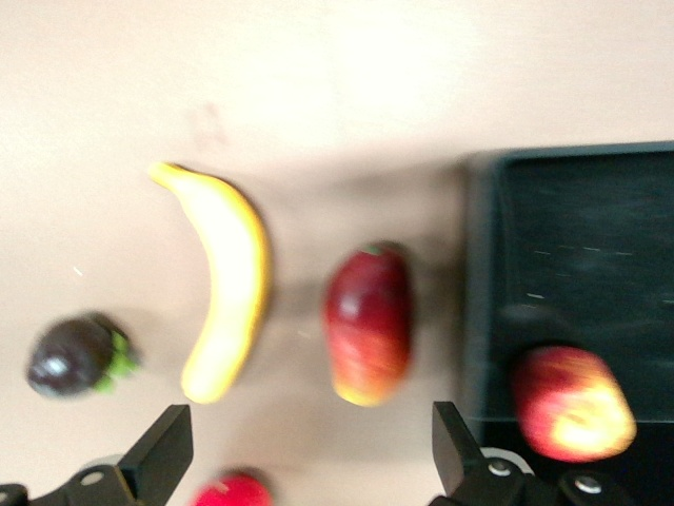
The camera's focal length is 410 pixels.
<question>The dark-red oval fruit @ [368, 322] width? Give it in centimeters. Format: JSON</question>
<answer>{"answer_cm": 6.1}</answer>
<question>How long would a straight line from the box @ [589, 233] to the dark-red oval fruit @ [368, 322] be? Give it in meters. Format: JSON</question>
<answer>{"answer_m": 0.169}</answer>
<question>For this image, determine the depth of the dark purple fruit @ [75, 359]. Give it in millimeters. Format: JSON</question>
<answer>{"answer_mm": 303}</answer>
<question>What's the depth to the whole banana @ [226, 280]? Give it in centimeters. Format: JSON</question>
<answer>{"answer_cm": 29.4}</answer>
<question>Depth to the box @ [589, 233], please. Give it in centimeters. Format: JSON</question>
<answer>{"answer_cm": 28.5}</answer>
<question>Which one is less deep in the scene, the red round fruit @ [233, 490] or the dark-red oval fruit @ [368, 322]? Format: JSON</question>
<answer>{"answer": "dark-red oval fruit"}</answer>
